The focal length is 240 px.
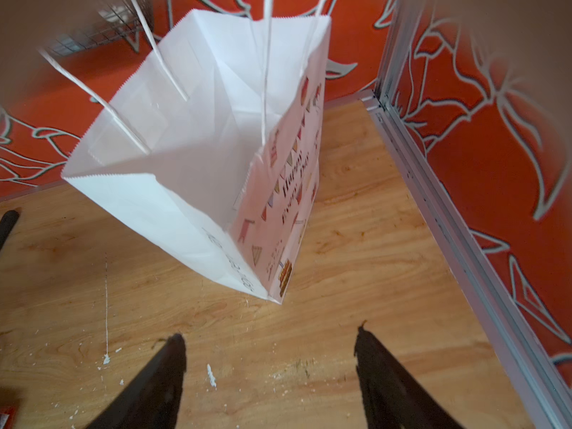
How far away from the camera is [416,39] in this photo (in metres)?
0.43

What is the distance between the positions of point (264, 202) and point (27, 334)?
0.52m

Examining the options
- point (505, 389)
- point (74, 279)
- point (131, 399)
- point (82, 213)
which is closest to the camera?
point (131, 399)

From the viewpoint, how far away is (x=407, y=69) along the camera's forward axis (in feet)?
1.57

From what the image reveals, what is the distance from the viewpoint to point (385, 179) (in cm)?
44.4

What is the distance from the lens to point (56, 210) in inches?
19.59

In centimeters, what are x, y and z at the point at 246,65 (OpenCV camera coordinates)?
(-4.9, -16.8, 28.6)

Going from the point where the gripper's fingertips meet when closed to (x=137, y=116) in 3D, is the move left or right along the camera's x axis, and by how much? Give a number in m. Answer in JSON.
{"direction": "left", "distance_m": 0.136}

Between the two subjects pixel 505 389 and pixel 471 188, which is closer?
pixel 505 389

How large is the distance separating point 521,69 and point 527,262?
0.23m

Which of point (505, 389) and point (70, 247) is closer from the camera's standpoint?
point (505, 389)

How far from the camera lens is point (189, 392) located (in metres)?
0.34

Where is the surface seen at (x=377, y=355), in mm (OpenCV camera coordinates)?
(30, 43, 81)

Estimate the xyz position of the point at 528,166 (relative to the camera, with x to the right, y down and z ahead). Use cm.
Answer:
(29.4, -5.4, 30.9)

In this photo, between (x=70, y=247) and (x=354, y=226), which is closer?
(x=354, y=226)

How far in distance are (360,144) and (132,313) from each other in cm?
50.2

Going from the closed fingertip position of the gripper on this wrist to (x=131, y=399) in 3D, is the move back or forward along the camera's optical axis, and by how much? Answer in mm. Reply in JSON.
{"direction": "back", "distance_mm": 34}

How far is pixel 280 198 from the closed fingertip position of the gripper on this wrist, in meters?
0.14

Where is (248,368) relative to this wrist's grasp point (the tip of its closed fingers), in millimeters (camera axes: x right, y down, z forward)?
(-49, 154, 245)

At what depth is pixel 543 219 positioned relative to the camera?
1.011 ft

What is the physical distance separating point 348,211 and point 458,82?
0.793ft

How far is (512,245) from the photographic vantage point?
0.36m

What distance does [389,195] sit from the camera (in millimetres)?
431

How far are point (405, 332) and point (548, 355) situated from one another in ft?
0.59

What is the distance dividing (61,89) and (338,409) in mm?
652

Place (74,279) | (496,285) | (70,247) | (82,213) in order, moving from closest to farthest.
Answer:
(496,285), (74,279), (70,247), (82,213)

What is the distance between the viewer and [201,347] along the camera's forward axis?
0.36 metres
